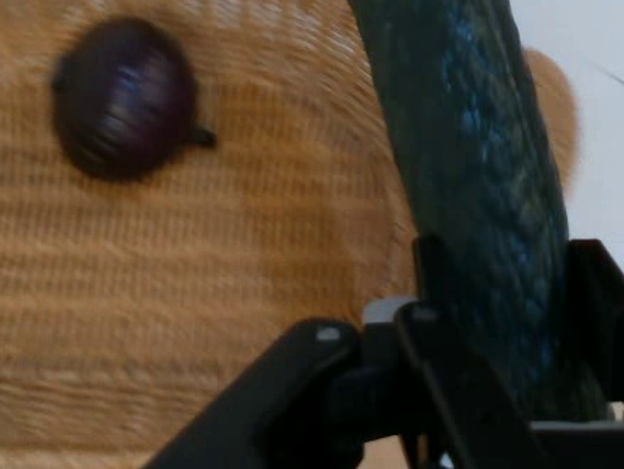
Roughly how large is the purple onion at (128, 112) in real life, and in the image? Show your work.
True size ≈ 7.5 cm
Opposite edges: (91, 28), (154, 169)
Size in the image = √((154 - 91)² + (169 - 28)²) = 154 px
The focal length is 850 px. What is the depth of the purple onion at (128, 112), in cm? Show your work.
Distance = focal length · true size / size in the image = 850 · 7.5 / 154 = 41.4 cm
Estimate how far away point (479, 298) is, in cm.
16.6
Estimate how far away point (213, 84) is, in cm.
47.8
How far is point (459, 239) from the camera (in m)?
0.167
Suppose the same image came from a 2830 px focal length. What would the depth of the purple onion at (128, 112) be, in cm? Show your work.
Distance = focal length · true size / size in the image = 2830 · 7.5 / 154 = 137.8 cm
